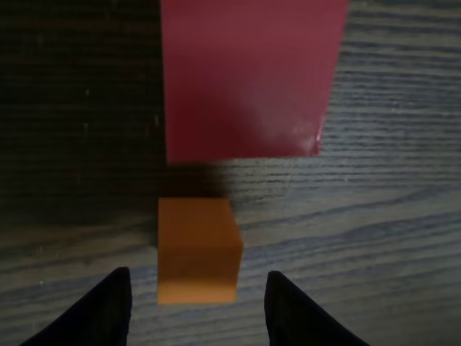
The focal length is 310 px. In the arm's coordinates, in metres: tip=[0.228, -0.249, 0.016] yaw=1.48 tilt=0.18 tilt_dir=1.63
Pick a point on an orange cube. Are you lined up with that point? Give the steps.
Orange cube: pixel (196, 251)
Spot straight below the gripper: (194, 289)
Gap right in the picture ≈ 0.001 m
Gap up in the picture ≈ 0.015 m
Picture right, in the arm's axes = (cos(yaw), sin(yaw)) = (cos(1.48), sin(1.48)) = (0.091, 0.996)
Picture up, in the arm's axes = (-sin(yaw), cos(yaw)) = (-0.996, 0.091)
Move = gap right × picture right + gap up × picture up = 0.001 × (0.091, 0.996) + 0.015 × (-0.996, 0.091) = (-0.015, 0.002) m
New position = tip + move = (0.228, -0.249) + (-0.015, 0.002) = (0.213, -0.247) m
Length of the move = √((-0.015)² + 0.002²) = 0.015 m
Lined up (within 0.02 m)? 0.015 < 0.02, so yes
